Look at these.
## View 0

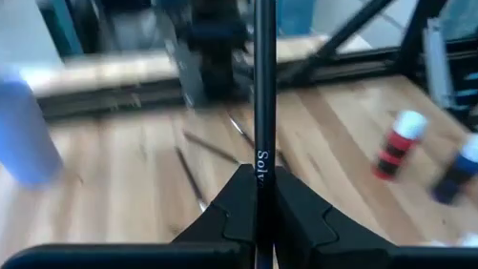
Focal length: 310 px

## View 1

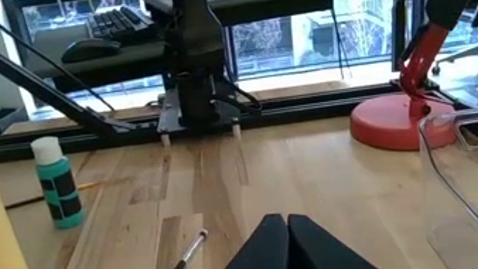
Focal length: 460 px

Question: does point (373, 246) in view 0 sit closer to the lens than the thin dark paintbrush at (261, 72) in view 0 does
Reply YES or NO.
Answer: YES

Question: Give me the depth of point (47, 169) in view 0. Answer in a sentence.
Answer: The z-distance from the camera to point (47, 169) in view 0 is 397 mm.

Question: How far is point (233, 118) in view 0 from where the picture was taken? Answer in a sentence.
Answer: Seen from the camera, point (233, 118) in view 0 lies at a depth of 499 mm.

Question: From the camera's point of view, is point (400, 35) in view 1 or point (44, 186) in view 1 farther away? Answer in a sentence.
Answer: From the camera's viewpoint, the farther of point (44, 186) in view 1 and point (400, 35) in view 1 is point (400, 35) in view 1.

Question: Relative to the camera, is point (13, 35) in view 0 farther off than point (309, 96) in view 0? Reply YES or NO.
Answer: YES

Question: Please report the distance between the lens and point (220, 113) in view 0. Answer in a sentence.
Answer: The picture puts point (220, 113) in view 0 at a depth of 508 mm.

